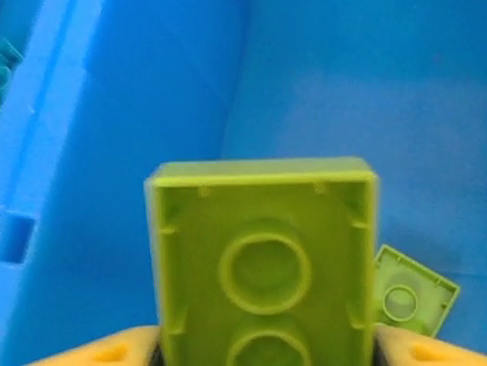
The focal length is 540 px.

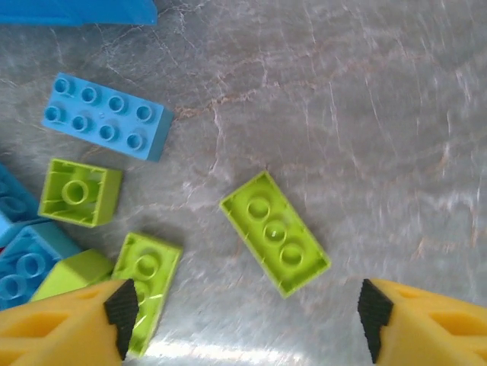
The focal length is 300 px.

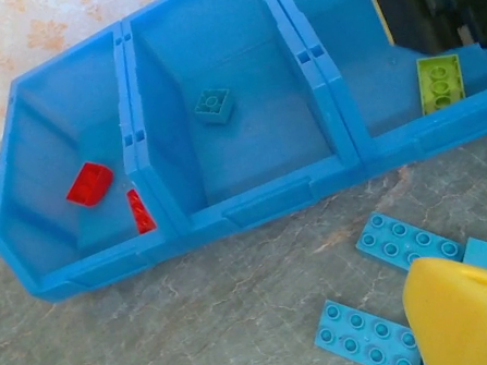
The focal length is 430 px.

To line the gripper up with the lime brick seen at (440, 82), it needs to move 21 centimeters right.
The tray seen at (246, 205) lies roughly 25 centimeters from the fingertips.
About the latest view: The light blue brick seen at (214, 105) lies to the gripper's right.
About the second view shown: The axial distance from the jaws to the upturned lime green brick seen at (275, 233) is 7 centimeters.
